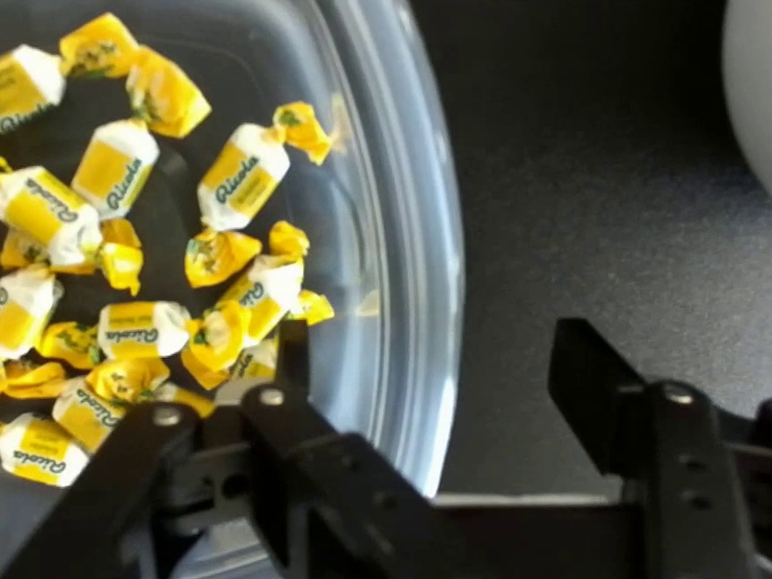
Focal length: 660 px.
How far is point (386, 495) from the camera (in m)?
0.089
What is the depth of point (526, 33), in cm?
17.4
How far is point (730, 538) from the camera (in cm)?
7.8
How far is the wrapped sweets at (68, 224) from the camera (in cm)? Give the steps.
Physical size ~ 1.7 cm
Edges: (48, 257), (84, 200)
Apparent size = sqrt((84 - 48)**2 + (257 - 200)**2) = 67 px
Distance from the camera = focal length * physical size / apparent size = 660 * 1.7 / 67 = 16.7 cm
